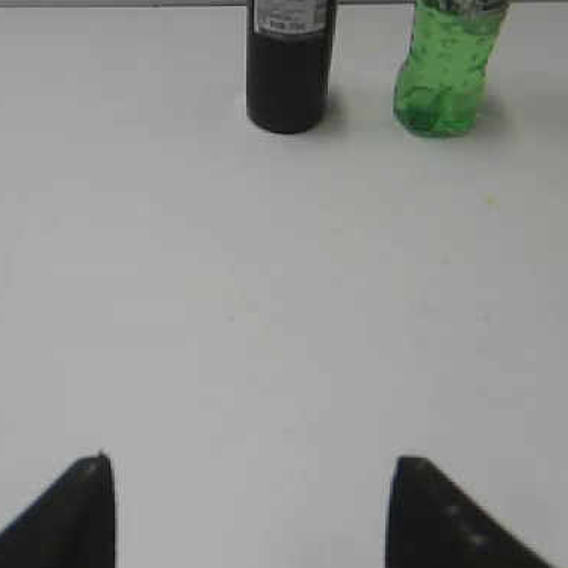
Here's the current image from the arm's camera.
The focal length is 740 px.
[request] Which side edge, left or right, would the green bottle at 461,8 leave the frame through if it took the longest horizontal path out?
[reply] left
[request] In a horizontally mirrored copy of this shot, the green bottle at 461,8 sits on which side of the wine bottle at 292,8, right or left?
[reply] left
